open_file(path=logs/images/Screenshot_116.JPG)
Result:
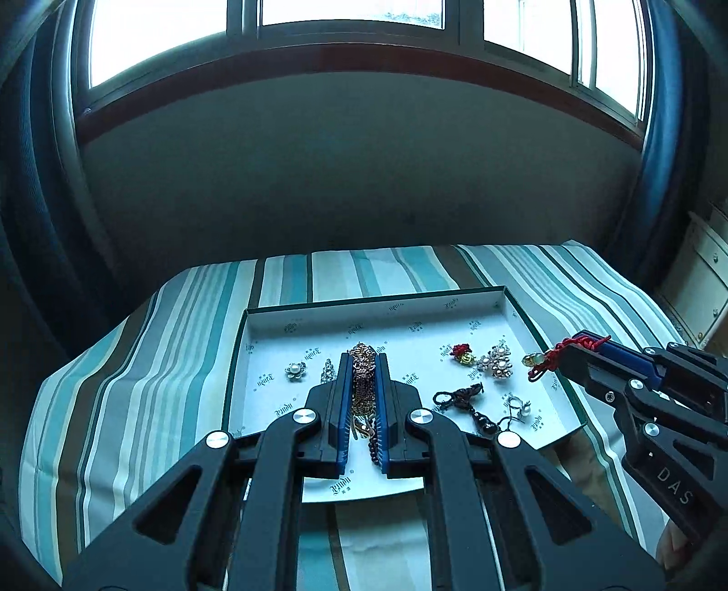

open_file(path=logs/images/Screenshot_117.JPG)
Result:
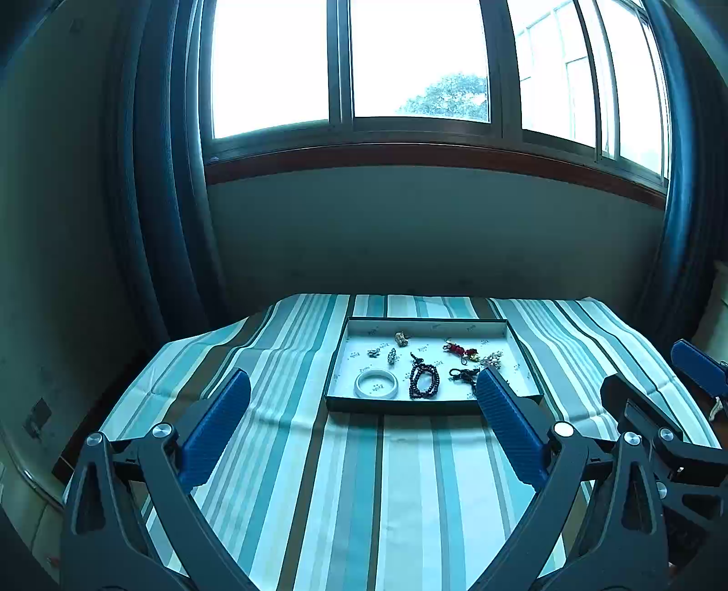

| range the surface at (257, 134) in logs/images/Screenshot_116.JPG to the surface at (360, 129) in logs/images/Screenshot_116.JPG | 230 mm |
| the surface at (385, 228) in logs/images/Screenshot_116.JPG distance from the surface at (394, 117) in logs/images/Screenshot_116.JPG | 296 mm |
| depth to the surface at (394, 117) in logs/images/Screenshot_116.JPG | 541 mm |
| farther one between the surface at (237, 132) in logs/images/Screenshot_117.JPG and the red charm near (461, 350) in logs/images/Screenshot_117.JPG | the surface at (237, 132) in logs/images/Screenshot_117.JPG |
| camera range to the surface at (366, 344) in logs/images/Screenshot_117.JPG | 529 mm |
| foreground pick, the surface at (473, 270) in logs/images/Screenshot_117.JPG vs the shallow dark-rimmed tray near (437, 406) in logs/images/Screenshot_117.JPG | the shallow dark-rimmed tray near (437, 406) in logs/images/Screenshot_117.JPG |
